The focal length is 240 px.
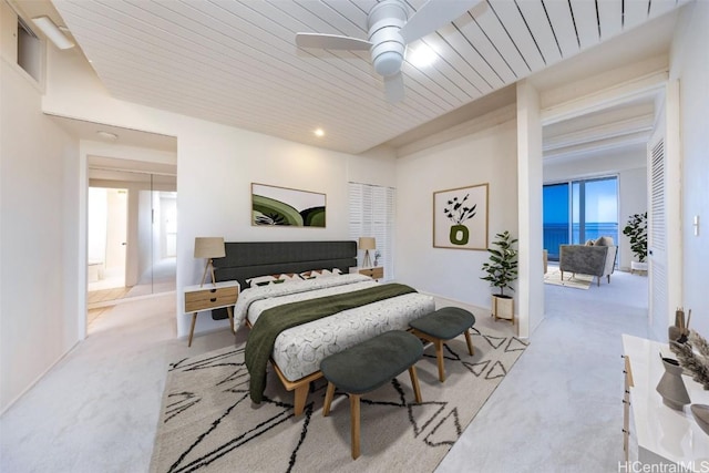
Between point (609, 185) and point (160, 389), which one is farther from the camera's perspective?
point (609, 185)

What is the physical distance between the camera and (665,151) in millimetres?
2279

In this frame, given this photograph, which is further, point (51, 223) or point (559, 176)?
point (559, 176)

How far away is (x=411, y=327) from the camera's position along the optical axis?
7.27ft

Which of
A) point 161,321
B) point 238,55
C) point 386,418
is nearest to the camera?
point 386,418

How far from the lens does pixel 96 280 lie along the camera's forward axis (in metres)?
4.97

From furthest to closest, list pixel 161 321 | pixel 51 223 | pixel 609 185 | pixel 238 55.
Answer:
pixel 609 185 > pixel 161 321 > pixel 51 223 > pixel 238 55

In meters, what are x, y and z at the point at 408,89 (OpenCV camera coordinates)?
(0.55, -1.51, 2.50)

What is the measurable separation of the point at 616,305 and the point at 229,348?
5638 mm

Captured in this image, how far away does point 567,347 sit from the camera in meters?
2.57

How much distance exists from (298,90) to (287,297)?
7.08 feet

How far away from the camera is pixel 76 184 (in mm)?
2814

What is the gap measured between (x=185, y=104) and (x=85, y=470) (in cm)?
310

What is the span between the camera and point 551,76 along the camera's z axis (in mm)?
2742

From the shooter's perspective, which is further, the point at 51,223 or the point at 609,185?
the point at 609,185

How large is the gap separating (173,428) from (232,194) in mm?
2566

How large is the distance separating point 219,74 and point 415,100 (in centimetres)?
198

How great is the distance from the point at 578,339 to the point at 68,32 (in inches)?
230

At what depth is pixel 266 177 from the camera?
3.60 metres

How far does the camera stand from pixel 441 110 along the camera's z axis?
9.69 ft

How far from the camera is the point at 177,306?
2.98m

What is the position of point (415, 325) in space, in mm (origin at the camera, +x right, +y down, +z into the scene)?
(552, 795, 2180)

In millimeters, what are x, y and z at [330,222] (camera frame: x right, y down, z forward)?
(-421, -254, 4289)
